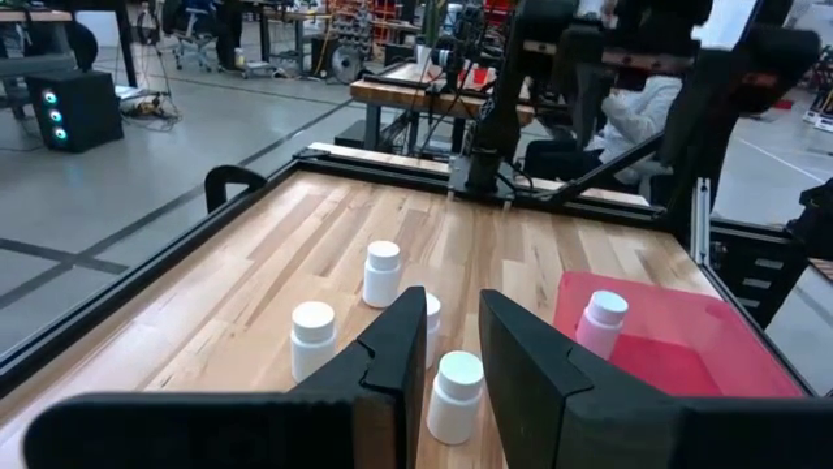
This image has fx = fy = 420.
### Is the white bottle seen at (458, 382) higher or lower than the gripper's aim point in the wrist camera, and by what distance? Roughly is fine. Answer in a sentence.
The vertical component of the white bottle seen at (458, 382)'s offset from the gripper axis, in the wrist image, is 15 centimetres down.

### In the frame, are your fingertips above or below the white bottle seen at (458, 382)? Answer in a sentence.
In the frame, the fingertips are above the white bottle seen at (458, 382).

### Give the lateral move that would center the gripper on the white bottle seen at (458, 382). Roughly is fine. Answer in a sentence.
The off-center distance of the white bottle seen at (458, 382) from the gripper centerline is 2 centimetres right.

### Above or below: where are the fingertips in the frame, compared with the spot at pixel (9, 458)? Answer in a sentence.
The fingertips appear above the spot at pixel (9, 458) in the frame.

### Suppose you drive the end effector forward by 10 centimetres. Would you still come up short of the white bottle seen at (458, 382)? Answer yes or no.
Yes

